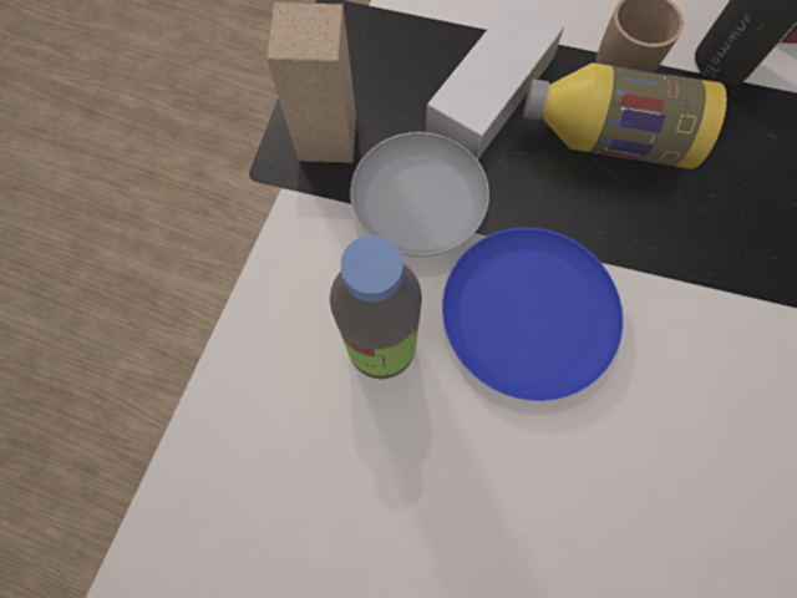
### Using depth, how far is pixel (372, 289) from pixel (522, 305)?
0.202 m

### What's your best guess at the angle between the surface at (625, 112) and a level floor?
38 degrees

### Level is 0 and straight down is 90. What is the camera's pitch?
72 degrees

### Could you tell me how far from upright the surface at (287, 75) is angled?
0 degrees

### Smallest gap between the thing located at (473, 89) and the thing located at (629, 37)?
0.036 m

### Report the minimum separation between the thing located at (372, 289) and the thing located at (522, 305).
0.022 m

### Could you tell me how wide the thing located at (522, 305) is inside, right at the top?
0.134 m

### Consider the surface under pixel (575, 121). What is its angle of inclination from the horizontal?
68 degrees

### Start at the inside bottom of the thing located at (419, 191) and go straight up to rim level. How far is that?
0.016 m

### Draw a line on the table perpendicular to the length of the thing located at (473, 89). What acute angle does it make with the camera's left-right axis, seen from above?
35 degrees

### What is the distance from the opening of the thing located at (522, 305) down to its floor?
0.010 m

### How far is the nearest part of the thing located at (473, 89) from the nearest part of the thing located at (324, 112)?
0.062 m

